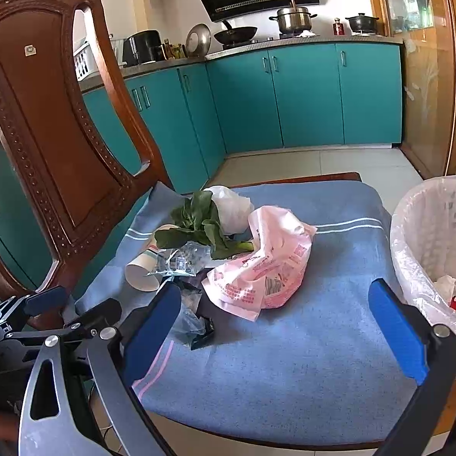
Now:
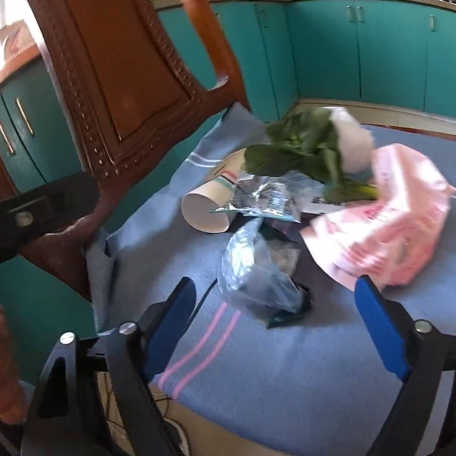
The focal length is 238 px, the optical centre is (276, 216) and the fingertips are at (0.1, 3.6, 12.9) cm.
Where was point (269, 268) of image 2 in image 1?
[181, 308]
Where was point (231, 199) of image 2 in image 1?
[156, 265]
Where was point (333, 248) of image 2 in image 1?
[217, 290]
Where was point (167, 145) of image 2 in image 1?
[109, 227]
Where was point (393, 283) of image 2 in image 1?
[268, 307]
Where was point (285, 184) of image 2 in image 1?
[185, 251]
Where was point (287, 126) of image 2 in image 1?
[183, 209]
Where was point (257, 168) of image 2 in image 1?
[165, 244]
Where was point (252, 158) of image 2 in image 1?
[161, 238]
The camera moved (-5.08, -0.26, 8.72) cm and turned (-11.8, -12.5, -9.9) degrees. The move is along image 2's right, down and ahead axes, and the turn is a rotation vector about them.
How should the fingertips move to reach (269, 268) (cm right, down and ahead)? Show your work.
Same point in image 1: (181, 308)
Lens distortion: too large to triangulate
Depth ≈ 14.5 cm
Right of the camera = (x - centre x) * depth / focal length = (269 - 276) * 14.5 / 238 = -0.4 cm
Down from the camera = (y - centre y) * depth / focal length = (268 - 216) * 14.5 / 238 = 3.2 cm
From the fingertips = (right, down, depth) - fingertips = (-0.4, 3.2, 14.5) - (0.1, 3.6, 12.9) = (-0.5, -0.4, 1.6) cm
Between the fingers? no
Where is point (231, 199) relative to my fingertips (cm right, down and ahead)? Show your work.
Same point in image 1: (156, 265)
Lens distortion: too large to triangulate
Depth ≈ 19.8 cm
Right of the camera = (x - centre x) * depth / focal length = (231 - 276) * 19.8 / 238 = -3.7 cm
Down from the camera = (y - centre y) * depth / focal length = (199 - 216) * 19.8 / 238 = -1.4 cm
From the fingertips = (right, down, depth) - fingertips = (-3.7, -1.4, 19.8) - (0.1, 3.6, 12.9) = (-3.8, -5.0, 6.9) cm
Between the fingers? no
